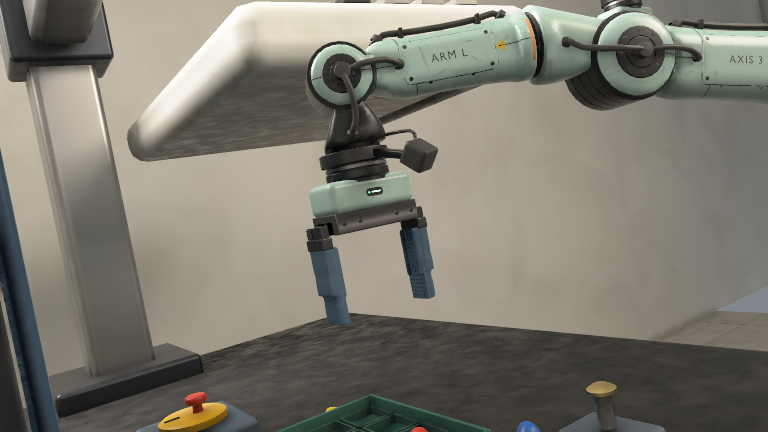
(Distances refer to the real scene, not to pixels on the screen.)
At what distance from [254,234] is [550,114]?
1694mm

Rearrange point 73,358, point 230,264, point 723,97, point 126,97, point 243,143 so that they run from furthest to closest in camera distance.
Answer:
point 230,264 → point 126,97 → point 73,358 → point 243,143 → point 723,97

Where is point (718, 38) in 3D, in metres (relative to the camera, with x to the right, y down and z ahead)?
(0.351, -0.186, 0.643)

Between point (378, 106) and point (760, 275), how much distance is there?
3848 millimetres

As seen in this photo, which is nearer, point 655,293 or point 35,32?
point 35,32

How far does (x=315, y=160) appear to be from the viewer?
93.63 inches

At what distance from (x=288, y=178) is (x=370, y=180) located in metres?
1.753

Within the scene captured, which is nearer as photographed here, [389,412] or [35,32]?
[389,412]

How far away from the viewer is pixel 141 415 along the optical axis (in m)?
0.986

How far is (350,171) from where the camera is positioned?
0.586 metres

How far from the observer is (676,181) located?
365.2 cm

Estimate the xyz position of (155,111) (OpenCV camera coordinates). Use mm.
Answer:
(-411, -188, 1103)

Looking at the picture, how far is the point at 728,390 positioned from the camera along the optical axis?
63.6cm

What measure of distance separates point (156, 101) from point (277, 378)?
53.5cm

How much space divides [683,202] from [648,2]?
47.73 inches

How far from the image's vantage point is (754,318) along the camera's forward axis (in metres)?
3.448

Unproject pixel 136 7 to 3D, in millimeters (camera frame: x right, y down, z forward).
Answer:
(-835, -703, 2068)

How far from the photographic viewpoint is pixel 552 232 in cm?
304.8

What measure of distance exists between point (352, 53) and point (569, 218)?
2.724m

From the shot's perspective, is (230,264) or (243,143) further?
(230,264)

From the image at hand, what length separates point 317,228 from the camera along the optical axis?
1.891 feet

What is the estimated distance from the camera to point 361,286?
96.01 inches

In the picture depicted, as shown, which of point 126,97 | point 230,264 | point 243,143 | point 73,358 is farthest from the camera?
point 230,264
